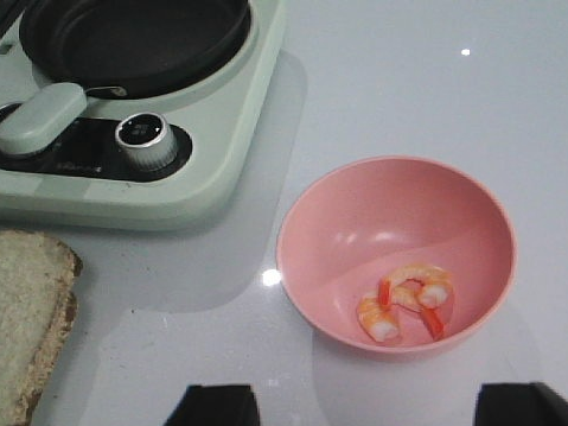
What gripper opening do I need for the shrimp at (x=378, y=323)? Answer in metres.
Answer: roughly 0.019 m
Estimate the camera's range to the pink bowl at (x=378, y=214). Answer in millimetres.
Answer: roughly 374 mm
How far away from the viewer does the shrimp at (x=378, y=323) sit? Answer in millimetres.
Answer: roughly 351 mm
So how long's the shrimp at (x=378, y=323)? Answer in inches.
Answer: roughly 1.2 in
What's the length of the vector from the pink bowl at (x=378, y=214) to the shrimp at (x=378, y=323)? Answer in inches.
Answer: roughly 2.8 in
